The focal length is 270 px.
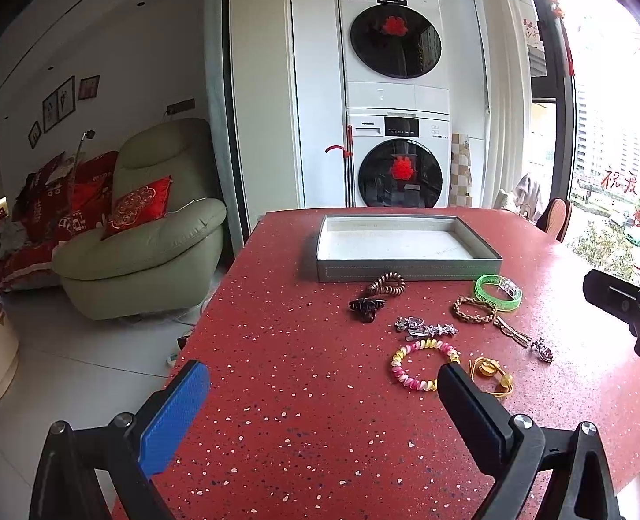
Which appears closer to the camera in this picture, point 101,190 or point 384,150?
point 384,150

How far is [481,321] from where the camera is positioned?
11.20 inches

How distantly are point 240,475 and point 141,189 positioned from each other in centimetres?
160.9

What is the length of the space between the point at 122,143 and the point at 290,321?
2.525m

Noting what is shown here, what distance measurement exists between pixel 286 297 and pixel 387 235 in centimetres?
26.5

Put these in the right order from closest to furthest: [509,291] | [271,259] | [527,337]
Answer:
[527,337], [509,291], [271,259]

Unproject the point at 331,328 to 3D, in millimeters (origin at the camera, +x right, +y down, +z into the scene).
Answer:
(13, 78, 304)

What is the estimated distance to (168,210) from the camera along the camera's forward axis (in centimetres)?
137.4

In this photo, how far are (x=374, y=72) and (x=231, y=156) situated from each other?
86.9 cm

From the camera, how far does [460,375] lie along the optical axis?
0.281 ft

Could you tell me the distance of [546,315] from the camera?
10.96 inches

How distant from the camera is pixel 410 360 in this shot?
25.0cm

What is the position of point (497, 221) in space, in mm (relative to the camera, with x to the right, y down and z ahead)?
(478, -115, 619)

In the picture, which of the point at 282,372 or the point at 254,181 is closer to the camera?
the point at 282,372

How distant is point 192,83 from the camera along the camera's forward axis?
1.613 metres

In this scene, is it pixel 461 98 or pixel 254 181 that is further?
pixel 461 98

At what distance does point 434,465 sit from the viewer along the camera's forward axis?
147 millimetres

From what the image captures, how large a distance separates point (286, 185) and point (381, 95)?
2.381 ft

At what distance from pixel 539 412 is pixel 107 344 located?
1.609 meters

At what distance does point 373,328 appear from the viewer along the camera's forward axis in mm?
299

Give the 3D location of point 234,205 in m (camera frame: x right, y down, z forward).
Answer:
(-0.421, -0.274, 1.280)

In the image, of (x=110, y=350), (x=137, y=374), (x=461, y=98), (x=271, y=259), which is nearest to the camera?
(x=271, y=259)

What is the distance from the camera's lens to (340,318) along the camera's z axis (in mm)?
319
